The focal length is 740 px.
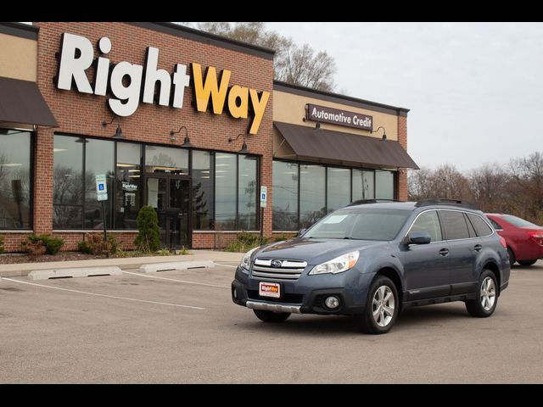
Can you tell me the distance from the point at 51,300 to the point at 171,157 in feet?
42.1

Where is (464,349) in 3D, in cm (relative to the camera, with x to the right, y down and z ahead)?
(220, 167, 844)

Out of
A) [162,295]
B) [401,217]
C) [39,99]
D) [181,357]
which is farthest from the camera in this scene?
[39,99]

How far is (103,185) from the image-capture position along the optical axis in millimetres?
19844

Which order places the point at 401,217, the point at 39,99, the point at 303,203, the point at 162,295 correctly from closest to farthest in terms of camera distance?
the point at 401,217
the point at 162,295
the point at 39,99
the point at 303,203

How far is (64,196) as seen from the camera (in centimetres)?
2172

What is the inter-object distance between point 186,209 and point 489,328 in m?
16.2

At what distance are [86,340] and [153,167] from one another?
15753mm

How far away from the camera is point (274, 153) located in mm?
28344

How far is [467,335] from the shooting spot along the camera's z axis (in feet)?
31.4

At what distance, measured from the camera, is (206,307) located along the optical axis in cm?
1211

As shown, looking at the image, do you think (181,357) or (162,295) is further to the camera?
(162,295)

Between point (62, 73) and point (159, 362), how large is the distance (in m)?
15.5

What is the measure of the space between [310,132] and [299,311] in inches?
817

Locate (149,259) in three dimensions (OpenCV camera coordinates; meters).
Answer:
(-3.24, 1.50, 19.73)

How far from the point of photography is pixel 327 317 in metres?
11.1

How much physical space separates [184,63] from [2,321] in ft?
53.0

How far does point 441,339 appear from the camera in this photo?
918 centimetres

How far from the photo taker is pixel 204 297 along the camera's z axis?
13.5 meters

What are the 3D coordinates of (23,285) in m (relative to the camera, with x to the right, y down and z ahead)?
(-4.81, 1.59, 14.35)

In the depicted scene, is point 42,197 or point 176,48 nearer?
point 42,197

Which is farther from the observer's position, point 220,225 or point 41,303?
point 220,225

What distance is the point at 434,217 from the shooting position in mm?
11109
